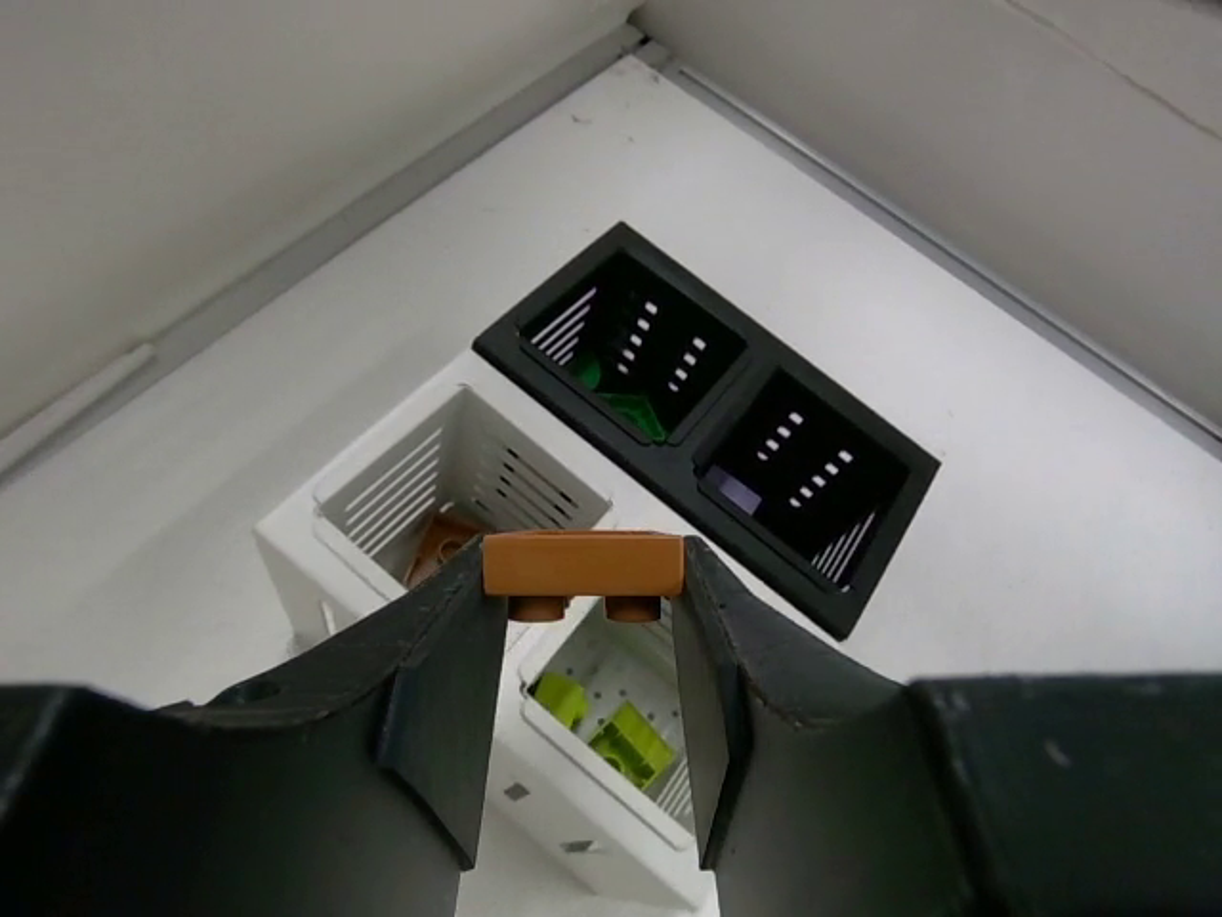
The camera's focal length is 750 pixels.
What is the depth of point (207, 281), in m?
0.432
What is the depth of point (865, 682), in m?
0.075
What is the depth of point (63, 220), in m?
0.330
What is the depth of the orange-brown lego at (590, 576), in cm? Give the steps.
True size ≈ 3.3 cm
Endpoints: (484, 576), (682, 576)
Size in pixels = 682 - 484 = 198 px
Distance from the camera = focal length × true size / size in pixels = 750 × 3.3 / 198 = 12.5 cm
